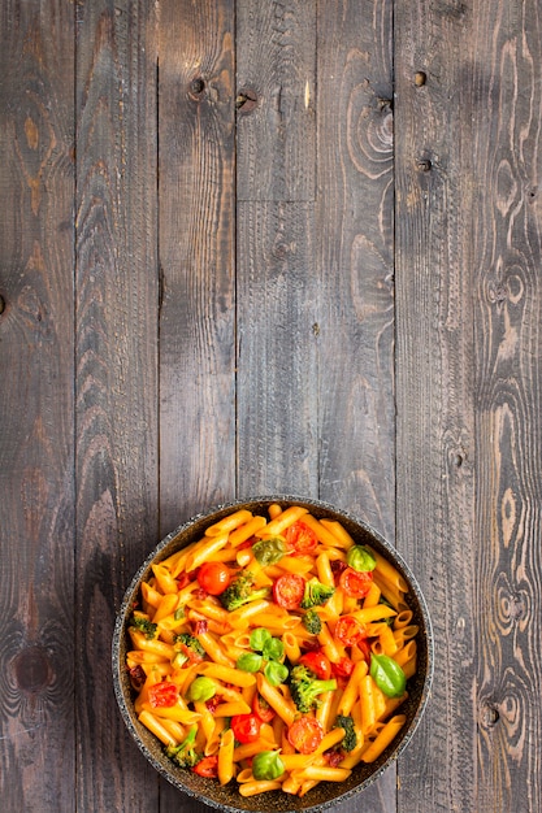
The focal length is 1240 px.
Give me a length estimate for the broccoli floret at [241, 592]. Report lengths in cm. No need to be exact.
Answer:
4 cm
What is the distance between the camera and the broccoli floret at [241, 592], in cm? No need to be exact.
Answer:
112 cm
